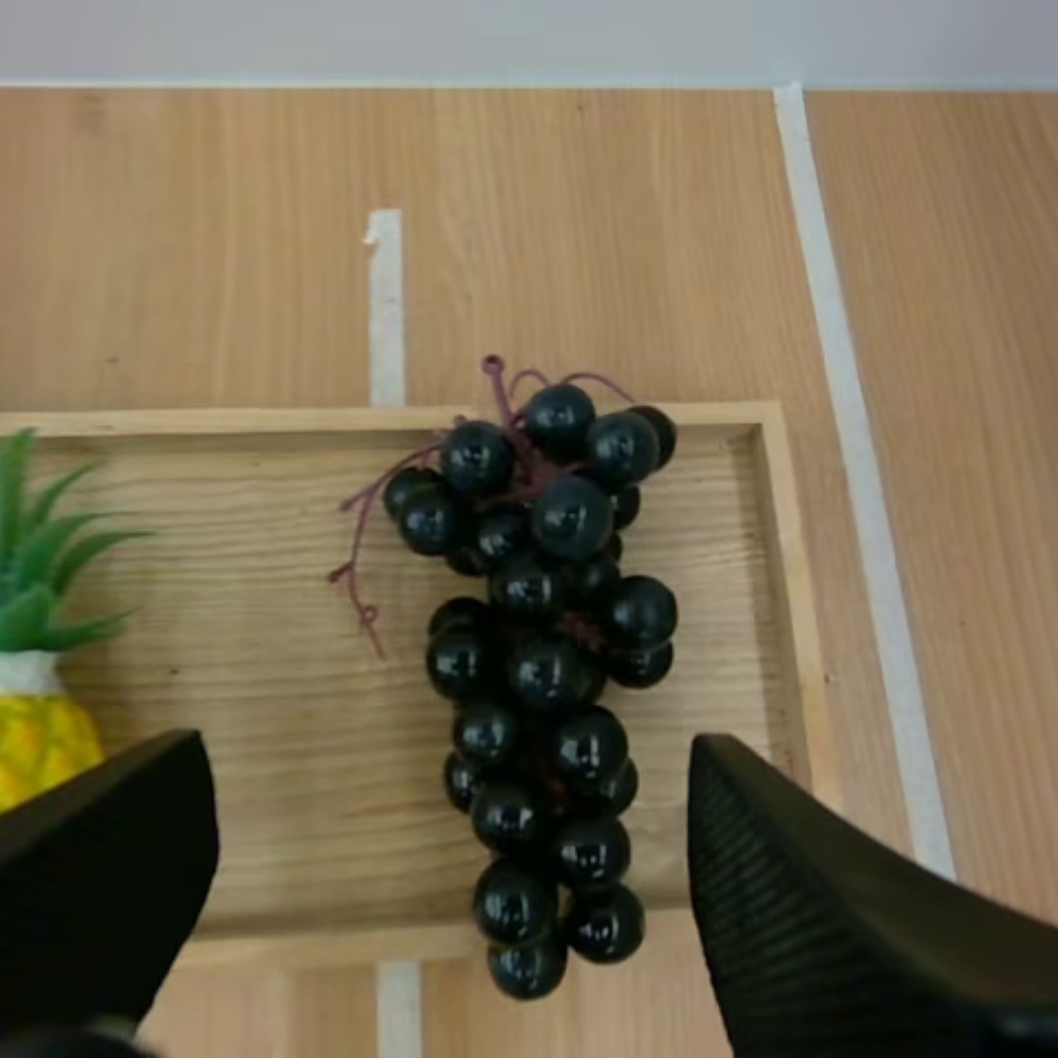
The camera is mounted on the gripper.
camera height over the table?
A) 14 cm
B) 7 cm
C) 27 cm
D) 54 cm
C

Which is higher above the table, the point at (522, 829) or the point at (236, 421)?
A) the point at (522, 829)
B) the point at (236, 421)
A

